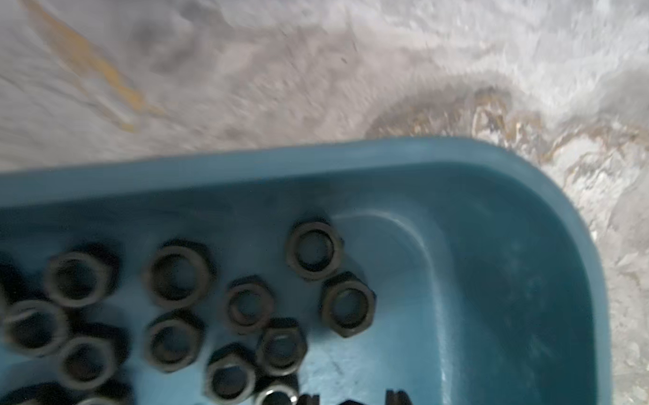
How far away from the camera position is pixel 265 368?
11.5cm

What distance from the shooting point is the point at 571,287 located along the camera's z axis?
0.247 ft

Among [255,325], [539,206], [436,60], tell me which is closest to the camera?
[539,206]

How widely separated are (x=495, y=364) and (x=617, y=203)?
113 millimetres

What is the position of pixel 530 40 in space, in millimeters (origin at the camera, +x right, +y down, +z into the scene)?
(93, -68, 140)

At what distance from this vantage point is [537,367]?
0.292 feet

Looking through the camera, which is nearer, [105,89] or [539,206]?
[539,206]

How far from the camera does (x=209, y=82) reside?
0.401 feet

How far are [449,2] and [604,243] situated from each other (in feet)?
0.44

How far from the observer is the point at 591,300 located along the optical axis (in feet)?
0.23

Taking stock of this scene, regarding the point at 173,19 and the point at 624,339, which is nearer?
the point at 173,19

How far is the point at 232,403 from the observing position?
0.369ft

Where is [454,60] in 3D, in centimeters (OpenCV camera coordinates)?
(5.6, -5.6, 13.5)

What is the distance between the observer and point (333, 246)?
0.12m

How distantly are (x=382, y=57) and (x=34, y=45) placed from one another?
0.388 ft

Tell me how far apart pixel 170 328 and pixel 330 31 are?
4.67 inches

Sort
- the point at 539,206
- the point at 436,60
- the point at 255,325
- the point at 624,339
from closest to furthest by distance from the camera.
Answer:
the point at 539,206 < the point at 255,325 < the point at 436,60 < the point at 624,339

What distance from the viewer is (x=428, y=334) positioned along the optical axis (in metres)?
0.13

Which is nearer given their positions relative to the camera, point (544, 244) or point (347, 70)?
point (544, 244)

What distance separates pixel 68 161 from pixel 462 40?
0.15 metres

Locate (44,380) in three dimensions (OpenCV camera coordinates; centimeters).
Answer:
(-9.5, 5.8, 11.3)

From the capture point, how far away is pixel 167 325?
4.31 inches

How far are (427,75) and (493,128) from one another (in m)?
0.04
